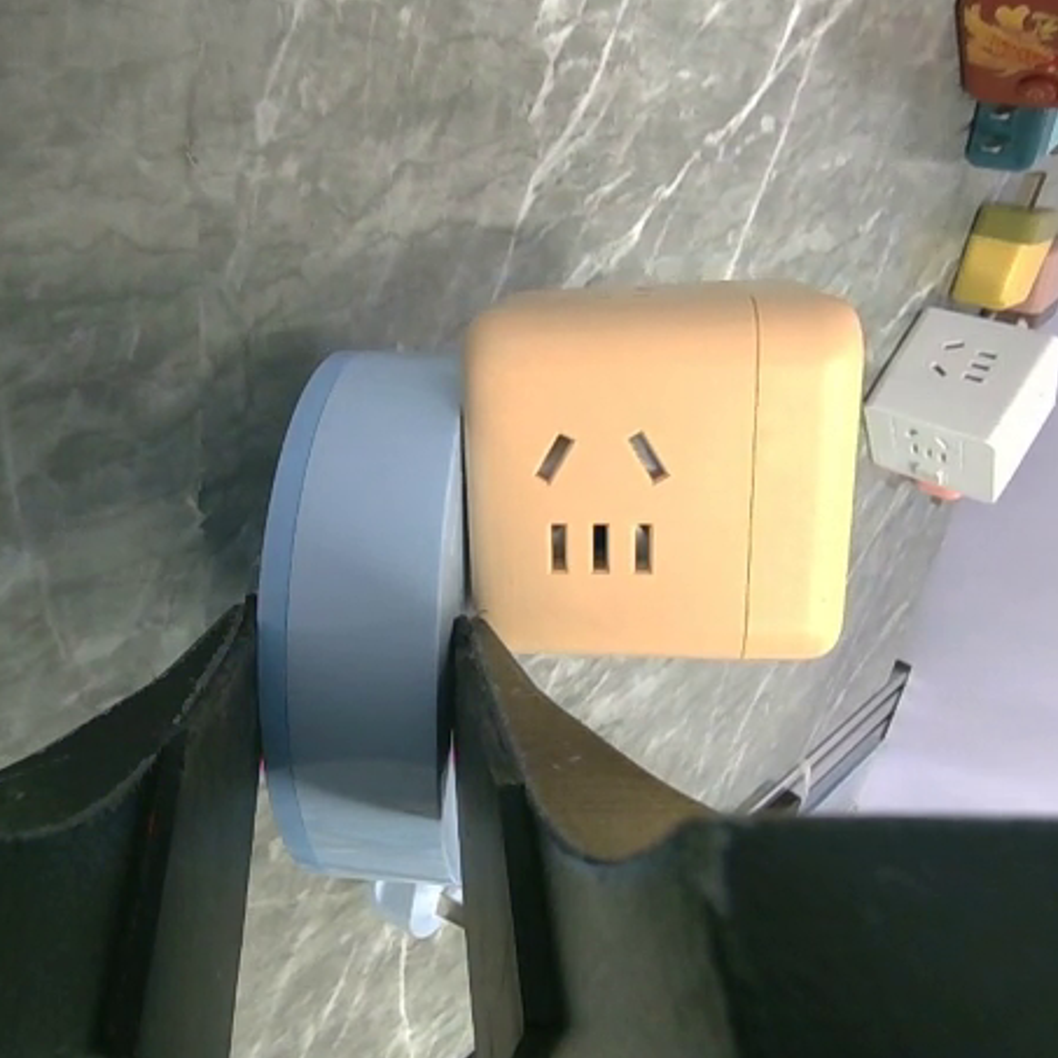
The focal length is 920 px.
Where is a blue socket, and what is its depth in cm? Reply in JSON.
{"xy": [358, 589], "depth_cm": 13.2}
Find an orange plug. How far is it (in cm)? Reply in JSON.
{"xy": [662, 472], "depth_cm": 13.4}
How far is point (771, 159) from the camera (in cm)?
28.6
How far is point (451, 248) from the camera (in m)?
0.207
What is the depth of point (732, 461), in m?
0.131
